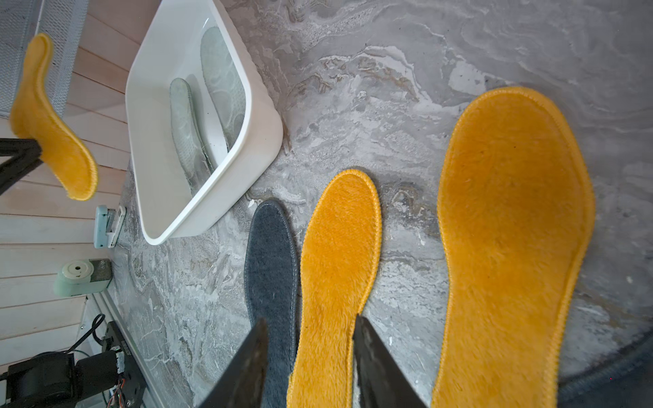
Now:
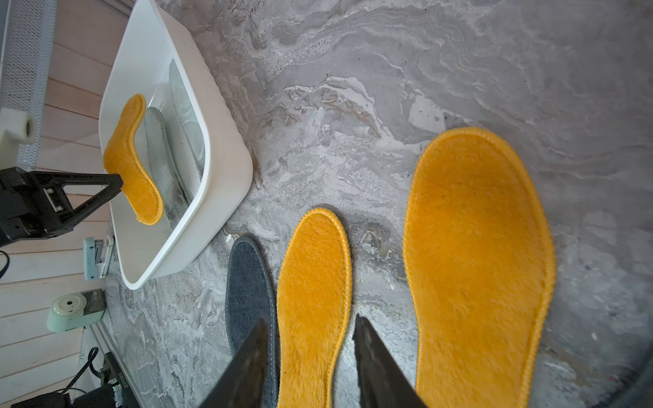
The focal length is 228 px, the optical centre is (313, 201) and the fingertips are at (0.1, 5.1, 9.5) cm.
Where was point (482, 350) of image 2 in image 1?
[517, 293]
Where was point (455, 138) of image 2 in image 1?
[497, 97]
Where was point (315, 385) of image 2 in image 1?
[337, 339]
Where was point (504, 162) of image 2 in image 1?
[546, 117]
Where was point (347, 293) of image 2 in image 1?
[376, 249]
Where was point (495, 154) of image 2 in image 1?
[537, 111]
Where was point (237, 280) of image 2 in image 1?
[259, 242]
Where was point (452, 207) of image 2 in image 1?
[491, 162]
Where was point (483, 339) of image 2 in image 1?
[518, 283]
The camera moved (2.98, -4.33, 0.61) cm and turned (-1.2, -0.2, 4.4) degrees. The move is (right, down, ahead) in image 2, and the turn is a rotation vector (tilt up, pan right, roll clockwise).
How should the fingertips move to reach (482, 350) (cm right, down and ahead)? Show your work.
Same point in image 1: (517, 293)
Lens distortion: small
Without the rotation = (517, 293) rotated by (1.2, 0.2, -4.4) degrees = (523, 272)
Parallax in y = 272 - 350 = -78 px
Pixels from centre = 272 - 201 = 71 px
Depth = (focal length * move down - pixels from centre * move ahead) / parallax = (228 * (-4.33) - 71 * 0.61) / (-78) = (-987.24 - 43.31) / (-78) = -1030.55 / (-78) = 13.2 cm
Right of the camera ≈ 9.8 cm
Down from the camera ≈ 8.1 cm
From the fingertips = (right, down, depth) - fingertips = (9.8, 8.1, 13.2) - (0.1, 5.1, 9.5) = (9.7, 3.0, 3.7) cm
Would closing now pinch that exact spot? no
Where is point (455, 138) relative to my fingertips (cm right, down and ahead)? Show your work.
Same point in image 1: (497, 97)
Lens distortion: small
Without the rotation = (497, 97) rotated by (1.2, 0.2, -4.4) degrees = (491, 77)
Parallax in y = 77 - 138 = -61 px
Pixels from centre = 77 - 201 = -124 px
Depth = (focal length * move down - pixels from centre * move ahead) / parallax = (228 * (-4.33) - (-124) * 0.61) / (-61) = (-987.24 - (-75.64)) / (-61) = -911.6 / (-61) = 14.9 cm
Right of the camera ≈ 9.3 cm
Down from the camera ≈ -3.8 cm
From the fingertips = (right, down, depth) - fingertips = (9.3, -3.8, 14.9) - (0.1, 5.1, 9.5) = (9.2, -8.9, 5.4) cm
Would closing now pinch that exact spot? no
